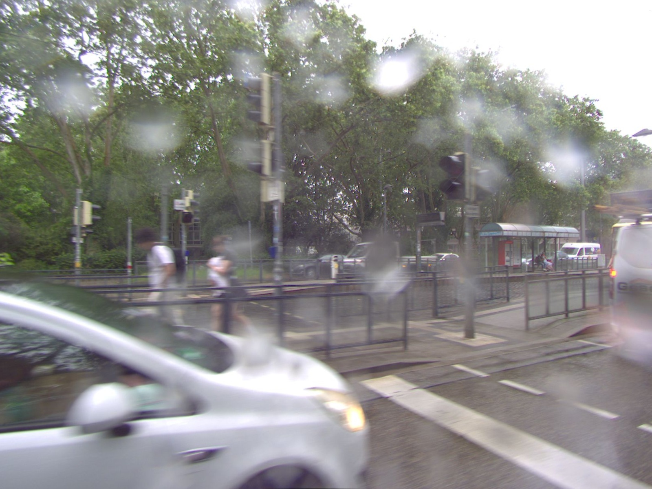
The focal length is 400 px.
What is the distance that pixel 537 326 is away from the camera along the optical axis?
785cm

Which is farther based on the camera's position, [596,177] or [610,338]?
[596,177]

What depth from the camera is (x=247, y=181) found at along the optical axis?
36.5 meters

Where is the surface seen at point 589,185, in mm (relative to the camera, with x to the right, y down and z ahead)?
(32108, -6950, 49877)

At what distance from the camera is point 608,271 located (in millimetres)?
6452

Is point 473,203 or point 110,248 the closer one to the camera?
point 473,203

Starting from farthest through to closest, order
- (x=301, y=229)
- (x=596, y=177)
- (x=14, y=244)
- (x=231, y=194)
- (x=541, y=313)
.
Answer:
(x=596, y=177) → (x=301, y=229) → (x=231, y=194) → (x=14, y=244) → (x=541, y=313)

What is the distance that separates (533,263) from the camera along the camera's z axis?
3239 centimetres

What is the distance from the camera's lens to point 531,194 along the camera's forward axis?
43716 millimetres

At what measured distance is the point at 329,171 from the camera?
41.5 meters

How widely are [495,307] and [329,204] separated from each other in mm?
24412

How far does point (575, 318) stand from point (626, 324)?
6.22ft

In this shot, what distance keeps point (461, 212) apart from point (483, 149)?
108cm

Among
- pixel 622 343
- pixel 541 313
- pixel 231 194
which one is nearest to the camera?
pixel 622 343

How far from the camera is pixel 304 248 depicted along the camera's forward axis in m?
35.5

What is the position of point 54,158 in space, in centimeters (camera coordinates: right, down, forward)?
(-1808, -550, 2628)

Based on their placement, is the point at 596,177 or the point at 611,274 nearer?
the point at 611,274

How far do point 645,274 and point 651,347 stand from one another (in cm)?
101

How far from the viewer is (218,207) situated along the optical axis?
3219cm

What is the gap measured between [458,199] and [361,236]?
98.9ft

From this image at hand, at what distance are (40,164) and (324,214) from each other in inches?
791

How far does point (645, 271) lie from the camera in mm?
6023

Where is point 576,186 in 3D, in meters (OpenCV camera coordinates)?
(25.41, -5.64, 41.62)
